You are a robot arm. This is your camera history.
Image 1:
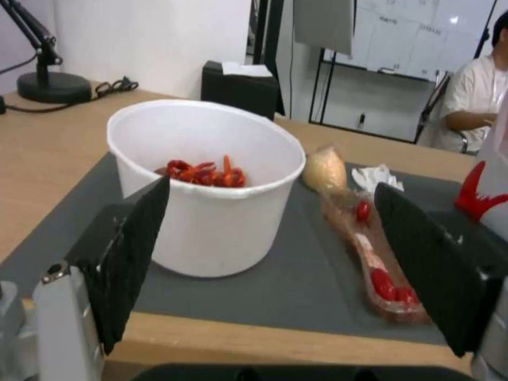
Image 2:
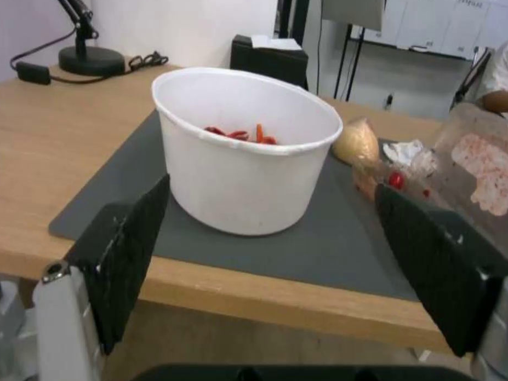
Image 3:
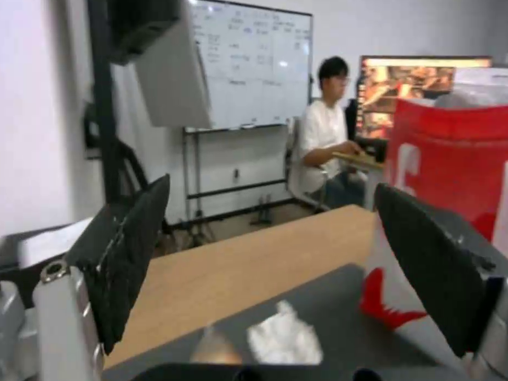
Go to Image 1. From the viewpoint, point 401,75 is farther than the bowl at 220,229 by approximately 2.654 m.
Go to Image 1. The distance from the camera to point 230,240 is 0.255 m.
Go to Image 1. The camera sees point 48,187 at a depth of 0.345 m.
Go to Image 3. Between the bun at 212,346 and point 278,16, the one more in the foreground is the bun at 212,346.
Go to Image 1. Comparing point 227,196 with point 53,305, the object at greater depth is point 227,196.
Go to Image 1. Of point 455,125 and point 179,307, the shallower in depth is point 179,307.
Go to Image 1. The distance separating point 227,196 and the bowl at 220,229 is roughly 0.034 m.
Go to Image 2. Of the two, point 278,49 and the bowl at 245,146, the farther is point 278,49.
